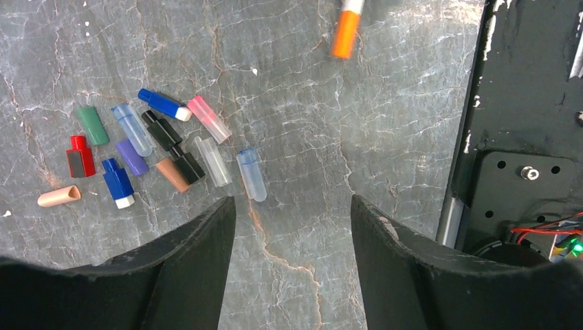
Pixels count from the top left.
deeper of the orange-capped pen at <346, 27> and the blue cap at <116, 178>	the blue cap
